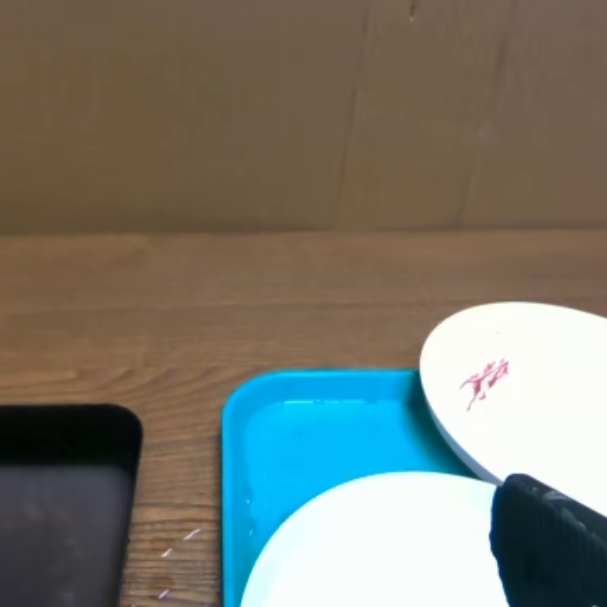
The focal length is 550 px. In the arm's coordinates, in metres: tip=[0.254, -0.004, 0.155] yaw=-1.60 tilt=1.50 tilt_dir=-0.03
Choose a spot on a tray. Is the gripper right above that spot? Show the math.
Tray: pixel (267, 442)
Where the gripper would land: below the picture
Offset right in the picture ≈ 0.028 m
Offset up in the picture ≈ 0.180 m
Picture right, in the arm's axes = (cos(yaw), sin(yaw)) = (cos(-1.60), sin(-1.60)) = (-0.029, -1.000)
Picture up, in the arm's axes = (-sin(yaw), cos(yaw)) = (1.000, -0.029)
Move = offset right × picture right + offset up × picture up = 0.028 × (-0.029, -1.000) + 0.180 × (1.000, -0.029) = (0.179, -0.033) m
Goal = tip + move = (0.254, -0.004) + (0.179, -0.033) = (0.433, -0.037) m
Distance to move = √(0.179² + (-0.033)²) = 0.182 m
Lined up (within 0.02 m)? 0.182 ≥ 0.02, so no
